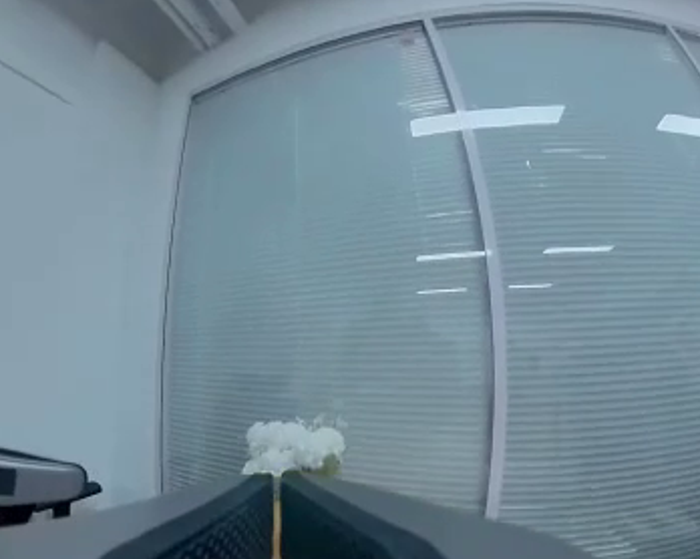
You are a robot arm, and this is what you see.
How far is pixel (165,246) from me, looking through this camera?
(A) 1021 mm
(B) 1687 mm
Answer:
(A) 1021 mm
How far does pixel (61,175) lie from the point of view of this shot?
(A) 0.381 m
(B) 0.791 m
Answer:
(B) 0.791 m
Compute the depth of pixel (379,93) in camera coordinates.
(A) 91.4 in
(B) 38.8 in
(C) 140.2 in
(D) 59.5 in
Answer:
(B) 38.8 in
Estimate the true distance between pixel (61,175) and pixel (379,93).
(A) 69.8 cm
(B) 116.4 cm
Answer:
(B) 116.4 cm
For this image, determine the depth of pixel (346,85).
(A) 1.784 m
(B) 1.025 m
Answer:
(B) 1.025 m
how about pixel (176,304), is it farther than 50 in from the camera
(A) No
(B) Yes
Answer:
(A) No
